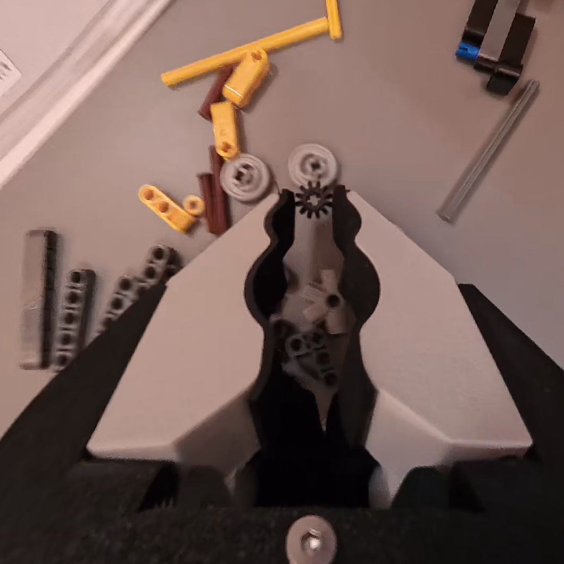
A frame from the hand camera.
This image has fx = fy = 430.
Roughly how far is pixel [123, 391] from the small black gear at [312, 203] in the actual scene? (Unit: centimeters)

Roughly 9.0 centimeters.

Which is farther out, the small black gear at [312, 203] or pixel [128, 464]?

The small black gear at [312, 203].

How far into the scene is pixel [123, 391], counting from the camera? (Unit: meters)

Roughly 0.077 meters.

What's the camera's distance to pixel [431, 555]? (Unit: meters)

Roughly 0.050 meters.

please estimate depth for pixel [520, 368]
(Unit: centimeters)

Roughly 7.5 centimeters.

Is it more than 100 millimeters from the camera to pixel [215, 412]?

Nope.

